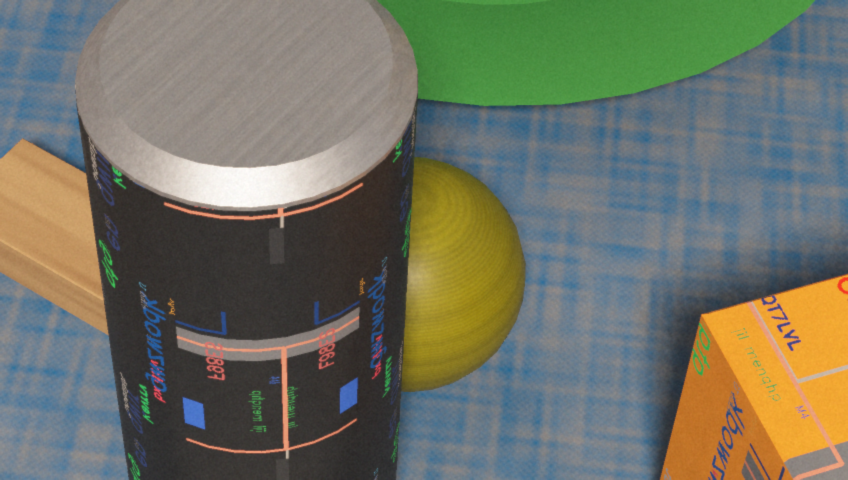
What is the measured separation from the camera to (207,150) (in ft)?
0.960

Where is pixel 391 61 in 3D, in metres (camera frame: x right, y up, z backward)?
(-0.005, 0.027, -0.306)

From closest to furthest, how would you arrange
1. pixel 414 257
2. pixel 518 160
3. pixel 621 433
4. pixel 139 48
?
pixel 139 48 → pixel 414 257 → pixel 621 433 → pixel 518 160

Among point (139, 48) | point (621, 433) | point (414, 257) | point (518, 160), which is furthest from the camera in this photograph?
point (518, 160)

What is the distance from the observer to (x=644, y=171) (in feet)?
1.549

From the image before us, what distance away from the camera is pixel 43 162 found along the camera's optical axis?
17.67 inches

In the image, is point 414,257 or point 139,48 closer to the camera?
point 139,48

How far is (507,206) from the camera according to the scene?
464 mm

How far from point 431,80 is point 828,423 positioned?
0.160 metres

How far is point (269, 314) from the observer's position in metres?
0.312

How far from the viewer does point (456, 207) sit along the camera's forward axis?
0.400 meters

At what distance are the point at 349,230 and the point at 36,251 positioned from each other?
0.148 metres

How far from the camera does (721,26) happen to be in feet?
1.593

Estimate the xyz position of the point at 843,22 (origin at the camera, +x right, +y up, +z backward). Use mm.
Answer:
(107, 56, -507)

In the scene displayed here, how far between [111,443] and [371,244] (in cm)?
12.7

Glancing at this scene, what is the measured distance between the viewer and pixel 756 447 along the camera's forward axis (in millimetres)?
348

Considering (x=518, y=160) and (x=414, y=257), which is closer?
(x=414, y=257)

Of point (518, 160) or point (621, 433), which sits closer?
point (621, 433)

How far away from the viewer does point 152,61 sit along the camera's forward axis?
11.95 inches

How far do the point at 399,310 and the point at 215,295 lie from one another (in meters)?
0.043

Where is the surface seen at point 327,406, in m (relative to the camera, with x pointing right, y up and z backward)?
(-0.016, -0.028, -0.338)

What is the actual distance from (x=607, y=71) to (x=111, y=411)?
0.144 metres
